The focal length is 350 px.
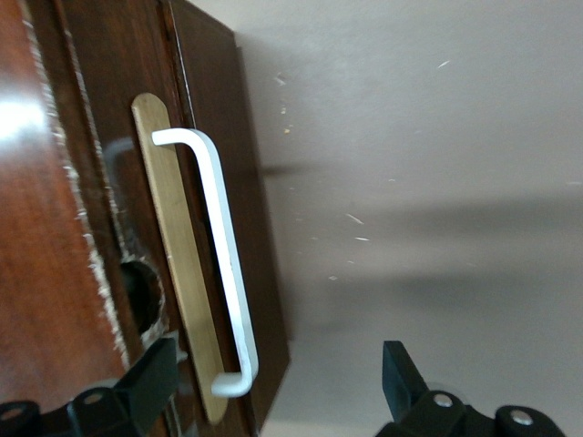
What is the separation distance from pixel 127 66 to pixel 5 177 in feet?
0.254

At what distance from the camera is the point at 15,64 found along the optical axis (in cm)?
13.5

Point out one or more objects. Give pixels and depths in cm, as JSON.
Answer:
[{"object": "wooden box", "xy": [55, 228], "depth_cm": 15.1}]

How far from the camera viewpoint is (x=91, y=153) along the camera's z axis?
153 millimetres

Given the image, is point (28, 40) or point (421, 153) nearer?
point (28, 40)

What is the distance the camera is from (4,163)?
14.9cm

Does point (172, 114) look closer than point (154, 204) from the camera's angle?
No

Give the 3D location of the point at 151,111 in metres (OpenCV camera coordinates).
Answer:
(-0.078, -0.061, 0.192)

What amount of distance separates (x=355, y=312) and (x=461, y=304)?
99mm

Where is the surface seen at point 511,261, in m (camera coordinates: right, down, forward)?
(0.189, 0.034, 0.305)

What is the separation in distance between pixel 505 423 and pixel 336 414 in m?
0.340

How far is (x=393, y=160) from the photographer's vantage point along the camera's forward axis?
30.8cm

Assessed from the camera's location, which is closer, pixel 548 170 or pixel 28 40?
pixel 28 40

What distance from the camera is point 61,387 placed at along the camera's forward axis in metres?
0.178

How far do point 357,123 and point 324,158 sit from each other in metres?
0.042

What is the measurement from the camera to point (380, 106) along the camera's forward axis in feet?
0.984

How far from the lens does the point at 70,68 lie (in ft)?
0.481

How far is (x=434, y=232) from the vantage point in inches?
12.39
